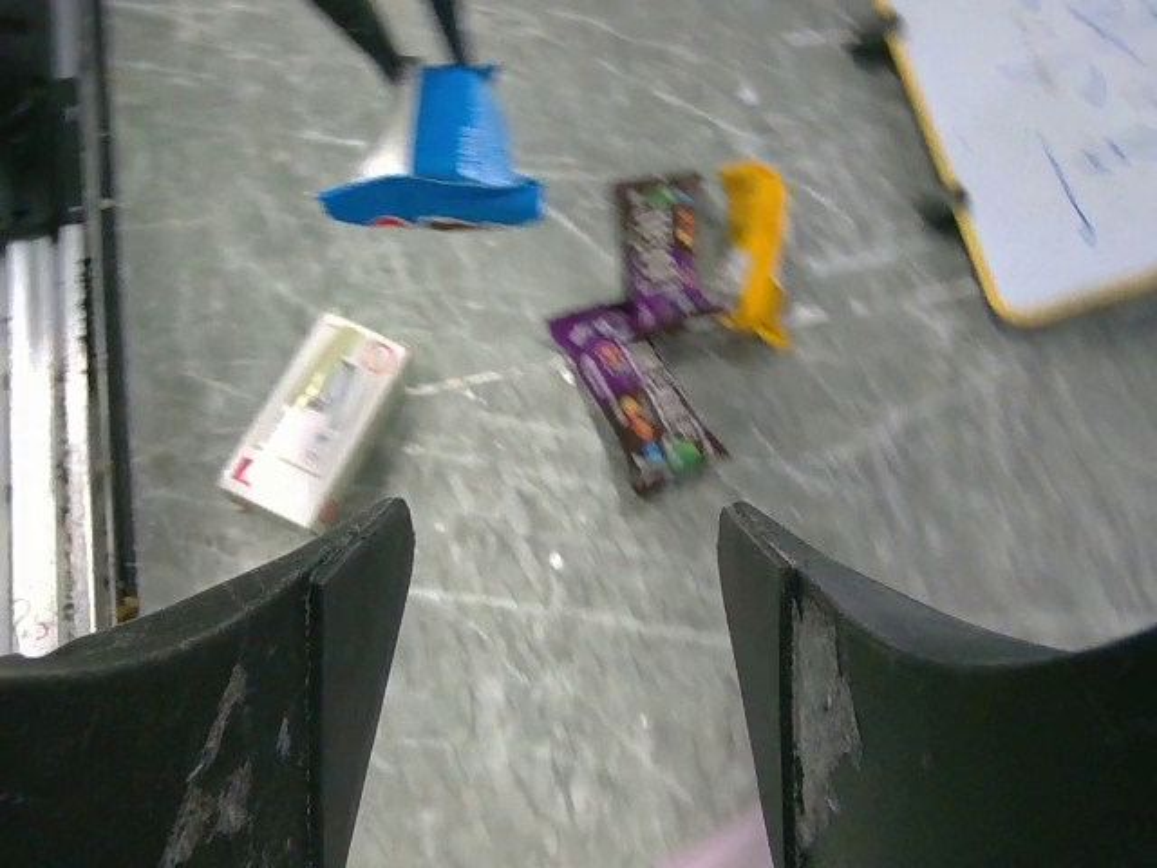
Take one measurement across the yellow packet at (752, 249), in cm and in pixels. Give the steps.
Physical span ≈ 11.3 cm
Edges: (751, 161), (753, 333)
Span in the image = √((753 - 751)² + (333 - 161)²) = 172 px
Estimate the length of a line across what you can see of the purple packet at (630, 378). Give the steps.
Physical span ≈ 11.7 cm
Edges: (593, 307), (682, 476)
Span in the image = √((682 - 593)² + (476 - 307)²) = 191 px
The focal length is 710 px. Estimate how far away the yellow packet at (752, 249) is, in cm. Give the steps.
Distance = focal length · physical span / span in the image = 710 · 11.3 / 172 = 46.6 cm
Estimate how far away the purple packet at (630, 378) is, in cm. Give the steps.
Distance = focal length · physical span / span in the image = 710 · 11.7 / 191 = 43.5 cm
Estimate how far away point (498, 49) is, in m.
0.509
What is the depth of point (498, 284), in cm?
45.2
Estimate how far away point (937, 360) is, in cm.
46.5
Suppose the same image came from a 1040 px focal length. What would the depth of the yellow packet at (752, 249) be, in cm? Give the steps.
Distance = focal length · physical span / span in the image = 1040 · 11.3 / 172 = 68.3 cm
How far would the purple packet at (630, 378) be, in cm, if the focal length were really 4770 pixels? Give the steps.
Distance = focal length · physical span / span in the image = 4770 · 11.7 / 191 = 292.2 cm
